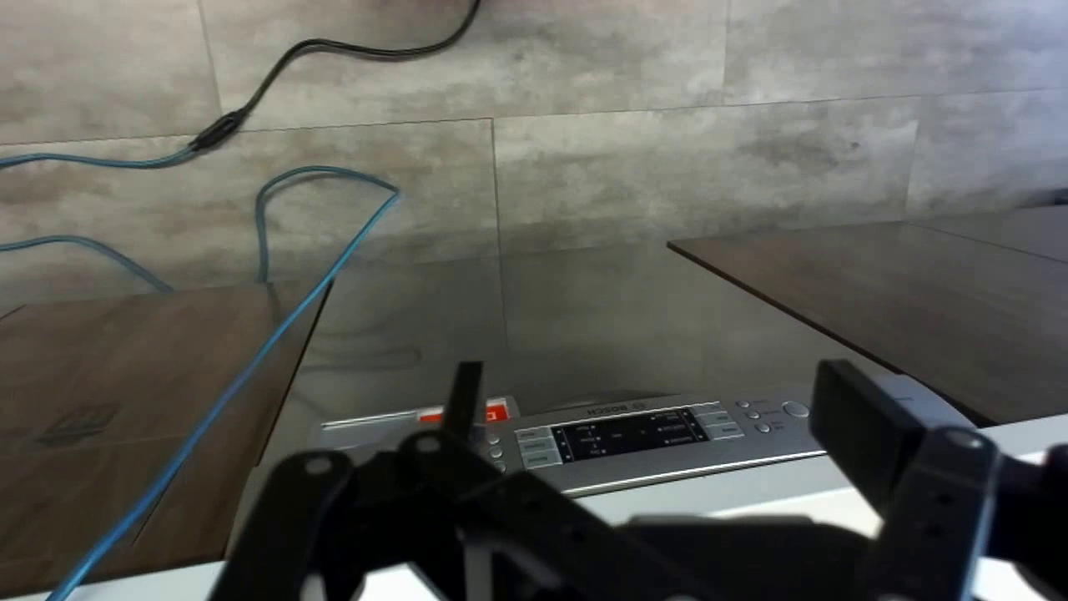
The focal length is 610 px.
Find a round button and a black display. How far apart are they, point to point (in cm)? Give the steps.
Round button: pixel (795, 410), depth ≈ 52.3 cm
Black display: pixel (595, 439), depth ≈ 49.2 cm
Difference in the image plane ≈ 17.5 cm
Depth difference = 52.3 − 49.2 = 3.1 cm
Total distance = √(difference in the image plane² + depth difference²) = √(17.5² + 3.1²) = 17.8 cm
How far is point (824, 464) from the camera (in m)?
0.457
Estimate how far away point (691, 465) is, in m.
0.460
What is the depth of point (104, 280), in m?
1.087
